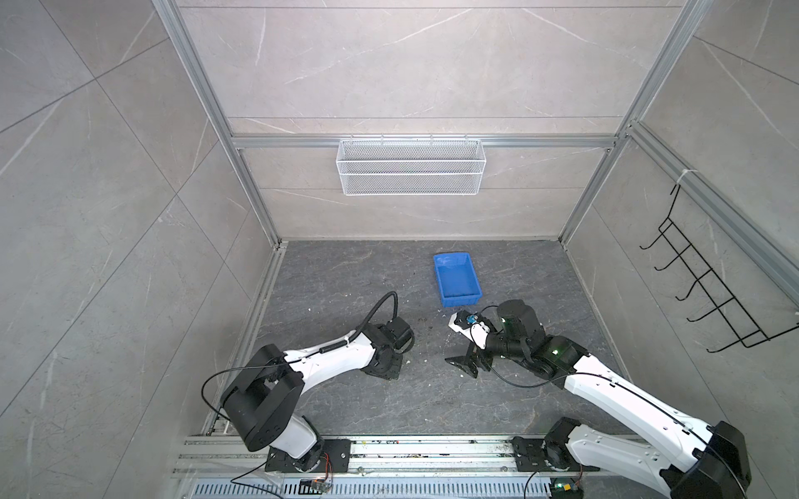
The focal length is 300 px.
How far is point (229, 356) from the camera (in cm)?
97.1
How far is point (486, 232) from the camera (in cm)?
126.6
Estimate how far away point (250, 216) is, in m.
1.092
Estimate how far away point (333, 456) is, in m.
0.746
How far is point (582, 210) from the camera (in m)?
1.128
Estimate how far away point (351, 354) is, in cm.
55.7
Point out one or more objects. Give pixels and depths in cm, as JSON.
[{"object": "white wire mesh basket", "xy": [455, 169], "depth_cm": 90.5}, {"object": "aluminium base rail", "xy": [353, 465], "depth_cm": 73.1}]
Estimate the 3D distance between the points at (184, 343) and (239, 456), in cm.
31.6
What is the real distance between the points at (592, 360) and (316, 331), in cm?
75.8
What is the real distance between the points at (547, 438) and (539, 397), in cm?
18.3
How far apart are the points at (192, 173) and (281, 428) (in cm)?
70.1
